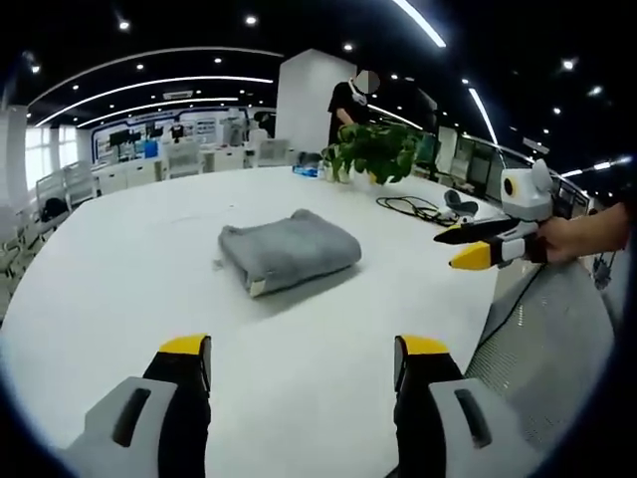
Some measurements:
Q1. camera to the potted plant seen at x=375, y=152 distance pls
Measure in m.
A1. 0.686 m

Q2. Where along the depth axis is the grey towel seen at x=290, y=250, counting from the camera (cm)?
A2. 27.6 cm

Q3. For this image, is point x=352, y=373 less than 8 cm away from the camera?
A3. no

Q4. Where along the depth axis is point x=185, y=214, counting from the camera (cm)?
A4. 47.2 cm

